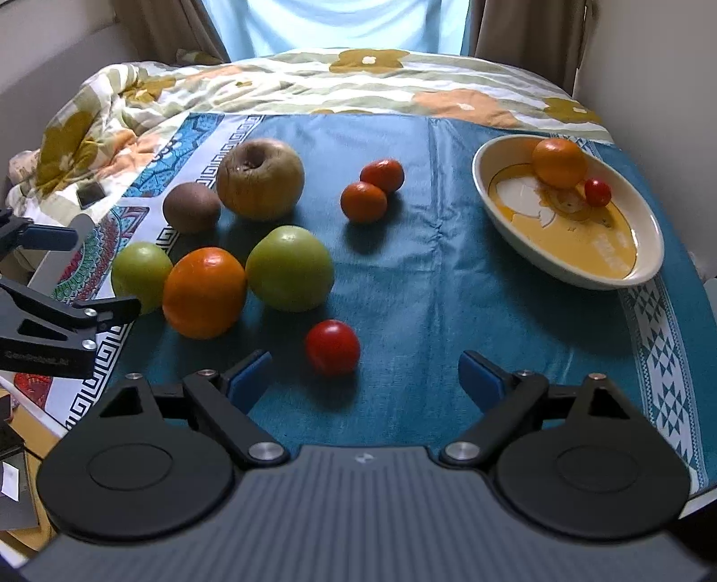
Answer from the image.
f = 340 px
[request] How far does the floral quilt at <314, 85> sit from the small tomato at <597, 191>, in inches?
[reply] 36.9 inches.
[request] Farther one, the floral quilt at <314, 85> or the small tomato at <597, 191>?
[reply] The floral quilt.
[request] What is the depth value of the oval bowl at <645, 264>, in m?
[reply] 0.212 meters.
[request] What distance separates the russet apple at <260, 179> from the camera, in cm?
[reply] 23.5 centimeters.
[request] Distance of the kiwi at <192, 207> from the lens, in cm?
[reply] 25.3 centimeters.
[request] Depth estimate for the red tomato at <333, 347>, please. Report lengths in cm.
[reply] 18.3 centimeters.
